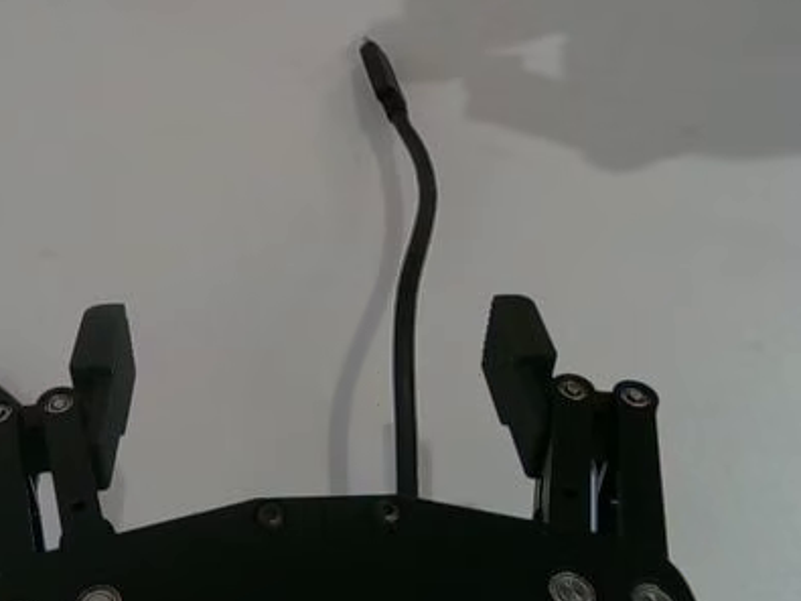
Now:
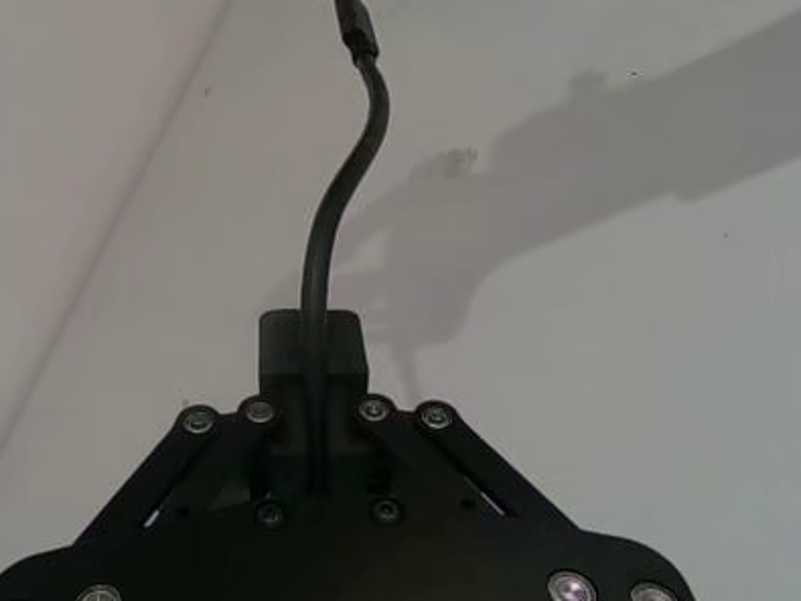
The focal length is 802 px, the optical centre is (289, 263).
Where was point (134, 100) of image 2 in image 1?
out of view
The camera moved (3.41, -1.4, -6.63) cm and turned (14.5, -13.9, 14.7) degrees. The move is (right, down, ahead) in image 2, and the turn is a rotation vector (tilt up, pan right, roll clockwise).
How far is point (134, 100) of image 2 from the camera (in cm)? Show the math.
Same point in image 1: out of view, so can't triangulate
Depth ~ 46.4 cm
